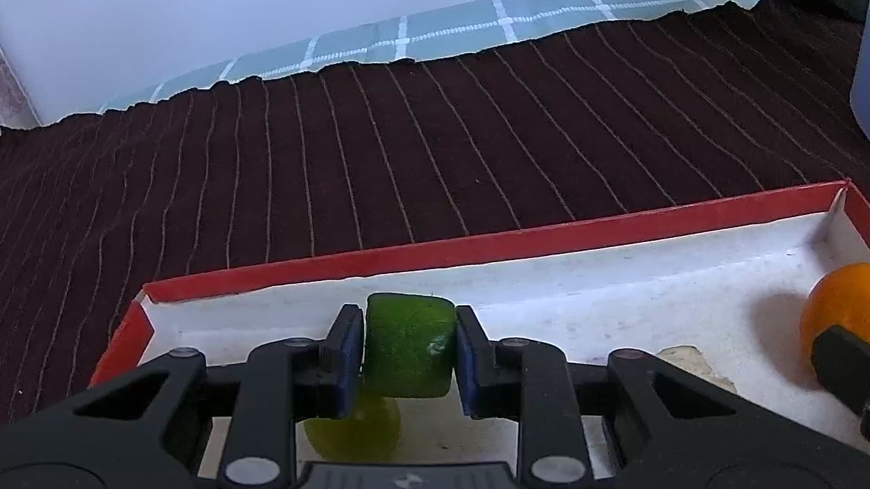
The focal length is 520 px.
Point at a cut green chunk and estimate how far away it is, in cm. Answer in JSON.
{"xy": [410, 331], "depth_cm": 13.3}
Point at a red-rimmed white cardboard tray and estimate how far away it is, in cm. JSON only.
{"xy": [719, 277], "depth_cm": 18.2}
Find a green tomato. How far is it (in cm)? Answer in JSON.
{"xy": [363, 437], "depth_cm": 15.4}
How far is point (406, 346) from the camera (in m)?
0.132
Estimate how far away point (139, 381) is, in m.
0.083
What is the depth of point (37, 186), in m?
0.402
